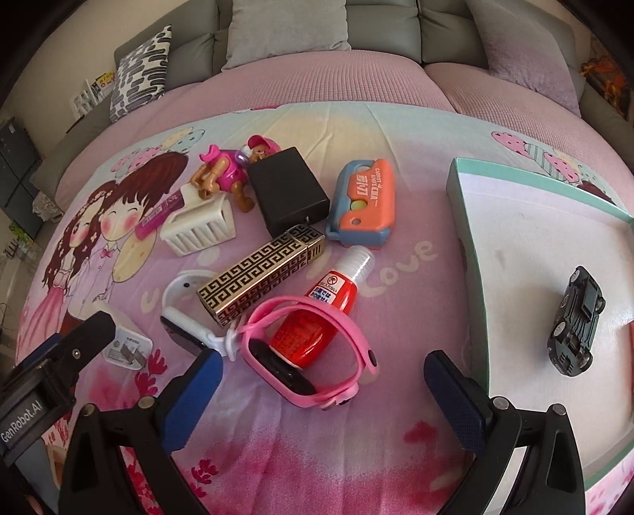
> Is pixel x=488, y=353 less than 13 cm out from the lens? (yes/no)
yes
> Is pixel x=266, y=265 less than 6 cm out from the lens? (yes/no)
no
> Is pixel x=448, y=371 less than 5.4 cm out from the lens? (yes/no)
no
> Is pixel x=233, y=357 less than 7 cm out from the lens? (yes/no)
no
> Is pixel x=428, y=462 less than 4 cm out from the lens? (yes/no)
no
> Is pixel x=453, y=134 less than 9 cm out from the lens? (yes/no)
no
